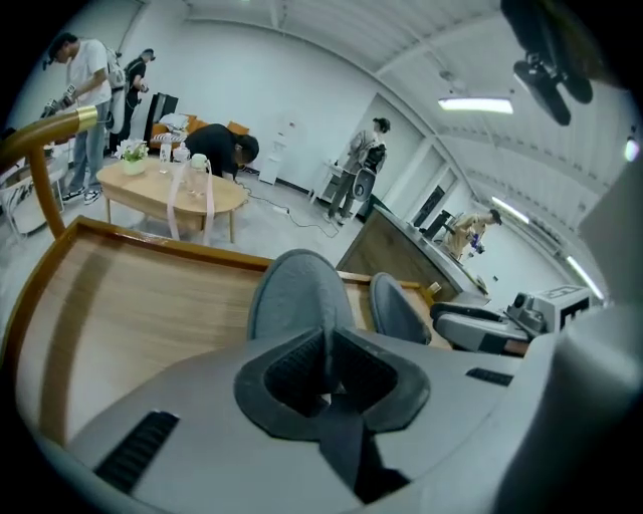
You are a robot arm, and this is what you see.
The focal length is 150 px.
The point at (455, 208) and the point at (366, 132): which is further from the camera? -> The point at (455, 208).
Find the distance between the point at (422, 218) and the camera. (Unit: feet) -> 14 feet.
Which object, the point at (414, 192) or the point at (415, 257), has more distance to the camera? -> The point at (414, 192).
how about the point at (376, 297), is it farther than 0.53 feet from the camera -> Yep.
How far from the point at (230, 325) is the point at (455, 208) in feet? -> 19 feet.
So is the point at (230, 325) further from the camera than 0.17 feet, would you say? -> Yep.
What is the distance between the point at (366, 132) and the point at (414, 192), measured point to point in feet? -> 9 feet.
